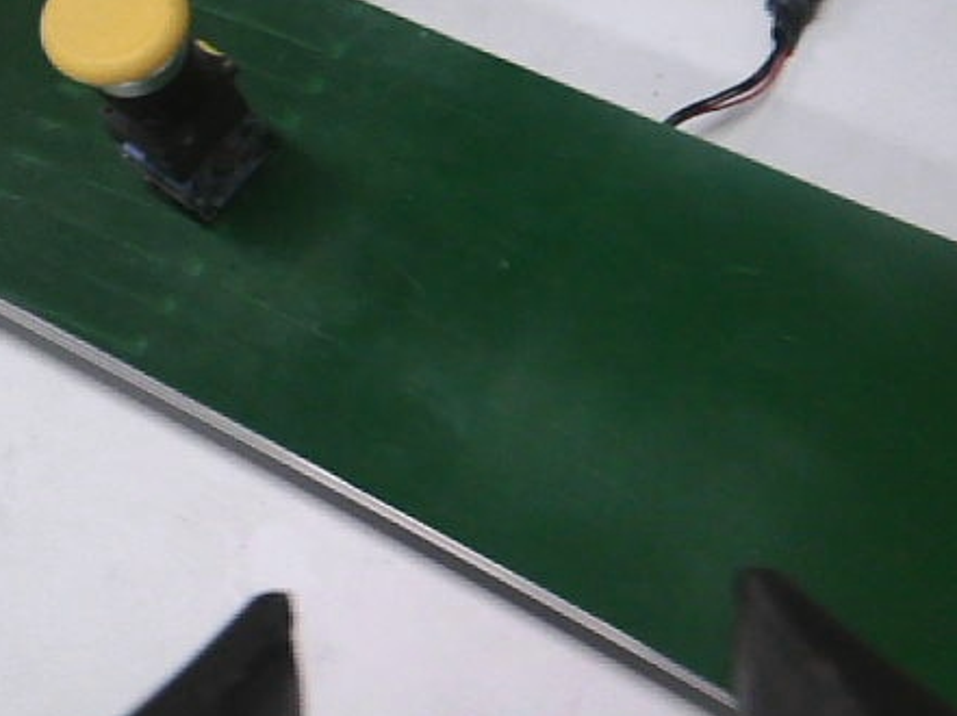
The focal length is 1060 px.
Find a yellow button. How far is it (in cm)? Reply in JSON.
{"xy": [113, 22], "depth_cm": 25.3}
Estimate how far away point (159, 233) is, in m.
0.324
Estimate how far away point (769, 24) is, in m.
0.421
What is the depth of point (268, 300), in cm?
31.6
